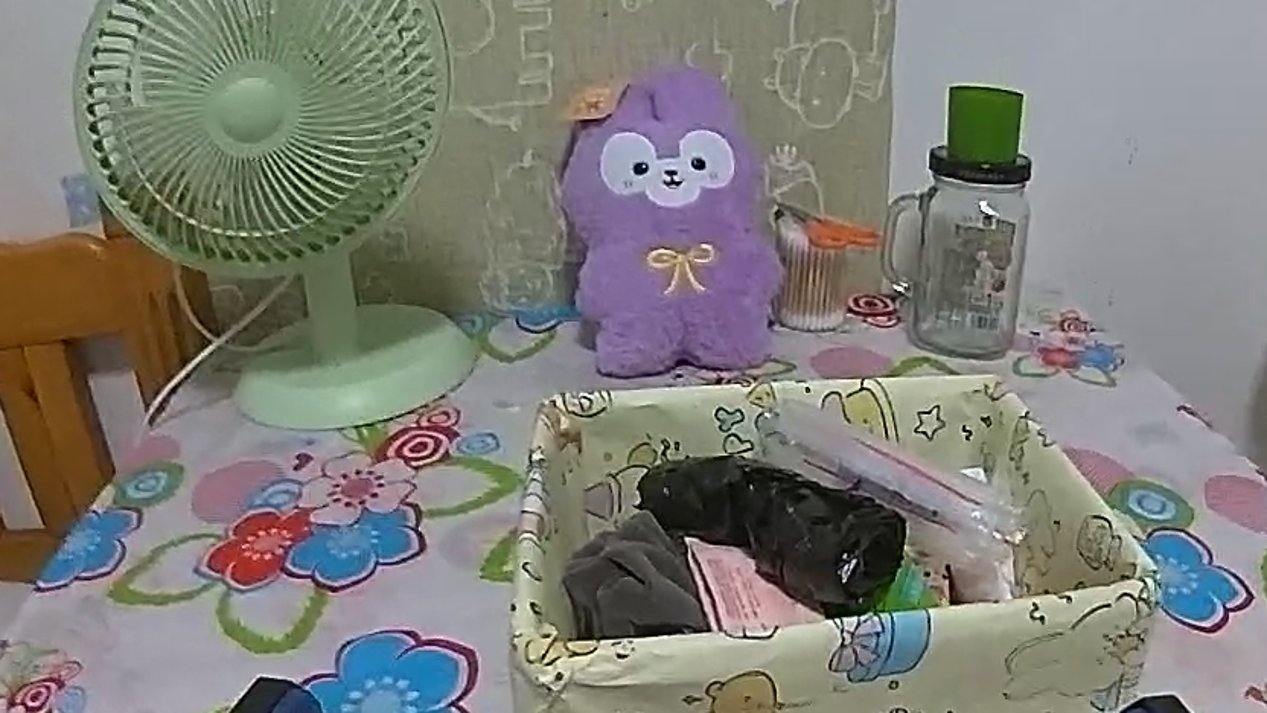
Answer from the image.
In the camera image, the purple plush toy is present on which side of the green cap @ [984, 115]: right or left?
Answer: left
With col = int(2 * x / width), which index would the green cap @ [984, 115] get, column 0 or column 1?
Answer: column 1
Using top-left origin pixel coordinates, which of the green cap @ [984, 115] or the yellow bow has the minimum vertical coordinate?
Answer: the green cap
